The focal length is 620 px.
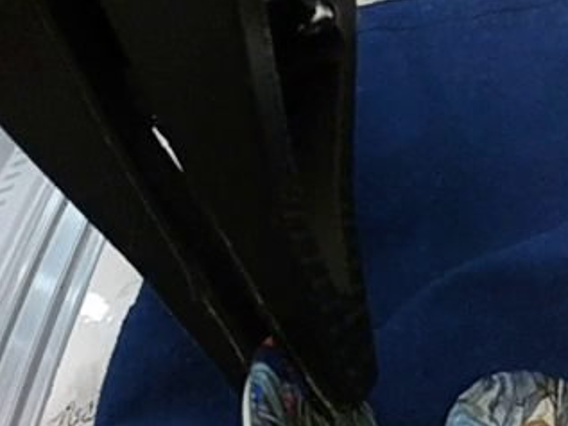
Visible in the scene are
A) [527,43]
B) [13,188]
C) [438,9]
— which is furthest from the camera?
[13,188]

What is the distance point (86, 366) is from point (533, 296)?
0.15 m

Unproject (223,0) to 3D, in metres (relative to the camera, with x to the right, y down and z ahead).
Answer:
(-0.007, -0.024, 0.069)

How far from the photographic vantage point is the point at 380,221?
187 millimetres

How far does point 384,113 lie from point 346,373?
5.81 inches

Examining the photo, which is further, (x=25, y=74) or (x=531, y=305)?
(x=531, y=305)

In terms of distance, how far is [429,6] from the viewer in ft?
0.83

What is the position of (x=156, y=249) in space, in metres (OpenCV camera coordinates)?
(-0.017, 0.005, 0.083)

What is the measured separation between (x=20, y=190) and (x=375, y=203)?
227mm

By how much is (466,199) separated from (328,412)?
0.11 metres

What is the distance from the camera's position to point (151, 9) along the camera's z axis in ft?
0.23

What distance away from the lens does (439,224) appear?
17.6 centimetres

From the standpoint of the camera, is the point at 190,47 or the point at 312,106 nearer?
the point at 190,47

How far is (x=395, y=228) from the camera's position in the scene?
18.3 cm

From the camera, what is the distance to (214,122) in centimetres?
7.5

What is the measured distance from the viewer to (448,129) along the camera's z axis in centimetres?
20.0

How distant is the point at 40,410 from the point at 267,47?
0.617ft

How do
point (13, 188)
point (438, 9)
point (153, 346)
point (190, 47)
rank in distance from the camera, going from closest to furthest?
point (190, 47)
point (153, 346)
point (438, 9)
point (13, 188)

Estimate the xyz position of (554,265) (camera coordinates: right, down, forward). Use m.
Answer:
(0.067, 0.013, 0.143)

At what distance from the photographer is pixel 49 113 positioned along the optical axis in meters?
0.08

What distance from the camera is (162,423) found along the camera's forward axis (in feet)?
0.50

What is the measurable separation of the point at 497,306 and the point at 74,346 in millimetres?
157

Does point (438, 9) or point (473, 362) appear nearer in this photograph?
point (473, 362)
